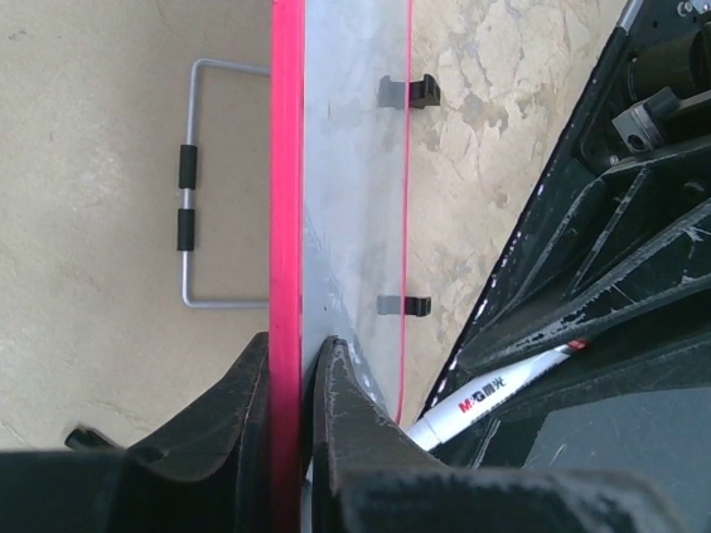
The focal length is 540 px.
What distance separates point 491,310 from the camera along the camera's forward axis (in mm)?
442

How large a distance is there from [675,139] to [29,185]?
302 millimetres

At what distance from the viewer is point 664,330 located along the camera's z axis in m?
0.139

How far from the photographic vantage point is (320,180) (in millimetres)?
126

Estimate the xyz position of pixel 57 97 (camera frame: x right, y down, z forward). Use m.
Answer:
(-0.167, -0.094, 0.291)

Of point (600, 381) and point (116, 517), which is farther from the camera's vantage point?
point (600, 381)

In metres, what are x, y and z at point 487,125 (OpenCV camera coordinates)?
(0.103, -0.112, 0.432)

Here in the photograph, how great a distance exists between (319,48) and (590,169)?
1.362 ft

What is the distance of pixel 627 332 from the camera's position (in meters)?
0.144

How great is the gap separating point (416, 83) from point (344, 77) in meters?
0.240

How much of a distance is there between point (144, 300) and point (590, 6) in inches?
17.36

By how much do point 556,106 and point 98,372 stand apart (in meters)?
0.407

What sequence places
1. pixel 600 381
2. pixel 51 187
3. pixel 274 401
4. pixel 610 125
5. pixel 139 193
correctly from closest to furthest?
pixel 274 401
pixel 600 381
pixel 51 187
pixel 139 193
pixel 610 125

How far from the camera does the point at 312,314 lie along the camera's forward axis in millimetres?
122

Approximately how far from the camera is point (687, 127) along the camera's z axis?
0.163 m

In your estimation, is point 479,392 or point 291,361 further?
point 479,392

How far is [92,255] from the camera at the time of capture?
30.5 cm

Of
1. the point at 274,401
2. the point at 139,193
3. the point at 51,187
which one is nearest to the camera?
the point at 274,401

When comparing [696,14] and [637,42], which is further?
[696,14]

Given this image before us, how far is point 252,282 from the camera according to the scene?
0.349 metres

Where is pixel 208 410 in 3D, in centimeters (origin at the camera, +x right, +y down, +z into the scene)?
(-2.5, 2.5, 9.1)

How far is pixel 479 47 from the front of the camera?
16.70 inches

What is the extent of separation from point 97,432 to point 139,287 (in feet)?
0.292
